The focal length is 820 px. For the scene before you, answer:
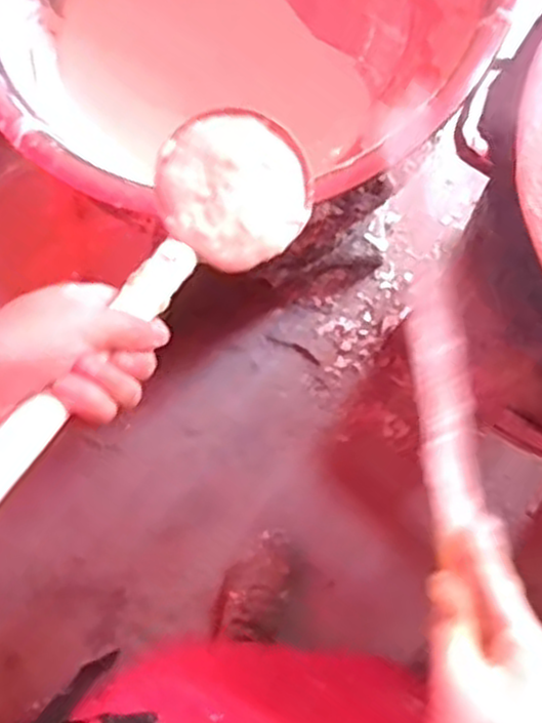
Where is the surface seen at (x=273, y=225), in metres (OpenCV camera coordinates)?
(0.002, -0.084, 0.497)

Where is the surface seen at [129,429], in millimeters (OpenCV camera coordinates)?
(-217, 103, 1277)

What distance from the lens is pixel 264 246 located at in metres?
0.493

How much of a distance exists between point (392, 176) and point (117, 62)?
312 millimetres

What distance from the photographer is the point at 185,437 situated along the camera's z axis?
1296mm

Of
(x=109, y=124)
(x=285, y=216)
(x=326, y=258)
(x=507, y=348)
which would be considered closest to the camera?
(x=285, y=216)

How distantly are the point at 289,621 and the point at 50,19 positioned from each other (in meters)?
0.916

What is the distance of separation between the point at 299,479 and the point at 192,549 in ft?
0.663

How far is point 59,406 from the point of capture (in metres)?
0.369

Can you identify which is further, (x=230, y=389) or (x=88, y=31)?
(x=230, y=389)

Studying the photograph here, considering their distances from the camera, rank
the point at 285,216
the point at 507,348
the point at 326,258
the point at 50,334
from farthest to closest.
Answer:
the point at 326,258, the point at 507,348, the point at 285,216, the point at 50,334

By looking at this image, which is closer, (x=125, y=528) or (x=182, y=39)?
(x=182, y=39)

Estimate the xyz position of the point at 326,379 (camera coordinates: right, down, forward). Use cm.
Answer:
(9.2, 2.9, 133.4)

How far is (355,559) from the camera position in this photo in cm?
129.3

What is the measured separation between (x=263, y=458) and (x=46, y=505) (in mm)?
337

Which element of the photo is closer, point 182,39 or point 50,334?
point 50,334

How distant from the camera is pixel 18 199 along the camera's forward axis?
1165 mm

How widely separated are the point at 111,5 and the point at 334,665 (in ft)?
2.305

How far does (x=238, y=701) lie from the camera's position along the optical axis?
642 mm

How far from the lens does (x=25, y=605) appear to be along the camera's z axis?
1.266 meters

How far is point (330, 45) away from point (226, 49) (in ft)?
0.358

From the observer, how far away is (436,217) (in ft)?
4.391

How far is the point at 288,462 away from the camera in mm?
1321
